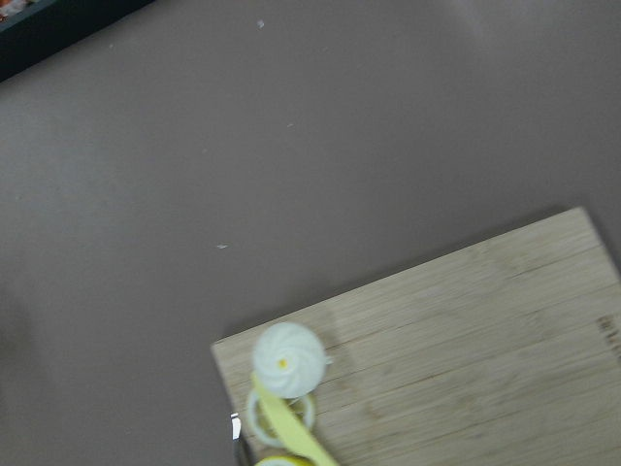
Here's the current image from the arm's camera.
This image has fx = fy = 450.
Prompt: Depth of the surface at <475, 82> from the viewer? I need it in centimeters.
Response: Approx. 38.6 centimeters

Prompt: Report the depth value at the surface at <42, 158>. I need it in centimeters.
Response: Approx. 46.7 centimeters

Prompt: Let me know whether the surface at <154, 443> is farther from the camera than 70 centimeters. Answer yes or no.
Response: No

Prompt: I'd like the distance from the camera to the surface at <361, 402>. I need it in centimeters.
Response: Approx. 36.8 centimeters

Prompt: What depth does the camera see the surface at <473, 298> at? I need it in centimeters.
Response: Approx. 35.7 centimeters

